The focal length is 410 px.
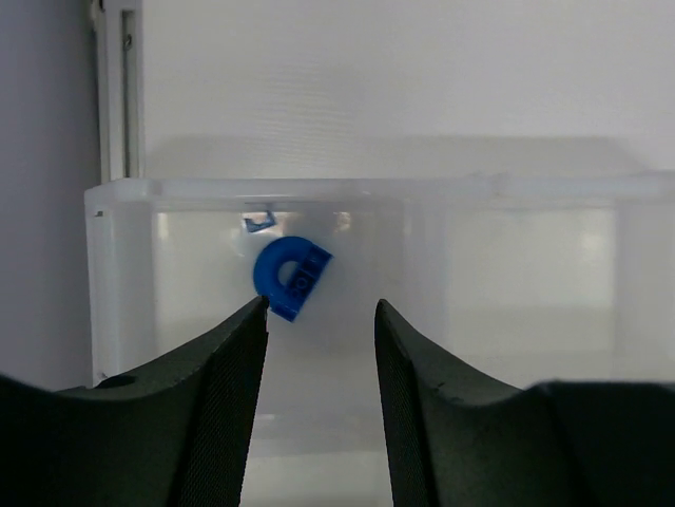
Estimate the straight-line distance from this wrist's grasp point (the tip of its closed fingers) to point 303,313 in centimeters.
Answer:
12.1

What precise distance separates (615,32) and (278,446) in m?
0.35

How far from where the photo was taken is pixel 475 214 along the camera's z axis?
272 millimetres

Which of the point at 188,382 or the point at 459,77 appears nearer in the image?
the point at 188,382

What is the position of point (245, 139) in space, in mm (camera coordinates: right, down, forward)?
(-57, -73, 261)

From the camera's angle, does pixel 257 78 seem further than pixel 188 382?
Yes

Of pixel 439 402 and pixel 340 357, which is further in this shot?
pixel 340 357

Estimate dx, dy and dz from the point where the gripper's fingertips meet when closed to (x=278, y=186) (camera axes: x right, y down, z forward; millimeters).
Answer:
(-21, -50, 43)

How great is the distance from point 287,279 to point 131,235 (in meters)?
0.09

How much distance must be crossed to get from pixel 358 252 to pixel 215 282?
0.305 feet

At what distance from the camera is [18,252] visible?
8.30 inches

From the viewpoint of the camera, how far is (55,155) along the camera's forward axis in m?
0.24

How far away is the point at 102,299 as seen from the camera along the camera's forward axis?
8.79 inches

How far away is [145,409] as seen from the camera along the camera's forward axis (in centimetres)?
5.7

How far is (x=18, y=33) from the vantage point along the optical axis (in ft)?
0.69

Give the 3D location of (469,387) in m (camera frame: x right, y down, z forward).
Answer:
(0.024, 0.023, 0.073)

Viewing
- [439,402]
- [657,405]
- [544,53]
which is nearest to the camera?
[657,405]

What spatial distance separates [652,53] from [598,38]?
0.126ft

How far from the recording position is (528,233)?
0.28 meters

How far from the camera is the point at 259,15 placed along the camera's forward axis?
25.5 cm

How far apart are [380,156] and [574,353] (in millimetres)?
190

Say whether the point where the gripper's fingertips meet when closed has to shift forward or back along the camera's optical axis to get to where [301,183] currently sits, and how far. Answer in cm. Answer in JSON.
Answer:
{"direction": "forward", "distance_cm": 4.2}

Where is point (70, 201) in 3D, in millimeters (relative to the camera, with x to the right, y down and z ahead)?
(-163, -34, 251)

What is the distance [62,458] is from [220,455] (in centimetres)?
5.3

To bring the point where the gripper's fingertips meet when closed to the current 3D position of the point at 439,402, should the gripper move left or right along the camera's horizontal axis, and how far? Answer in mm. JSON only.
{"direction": "right", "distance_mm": 22}

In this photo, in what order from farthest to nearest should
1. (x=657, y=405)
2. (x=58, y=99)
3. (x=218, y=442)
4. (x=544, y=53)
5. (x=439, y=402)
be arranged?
(x=544, y=53) > (x=58, y=99) > (x=218, y=442) > (x=439, y=402) > (x=657, y=405)

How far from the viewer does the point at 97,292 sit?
8.81 inches
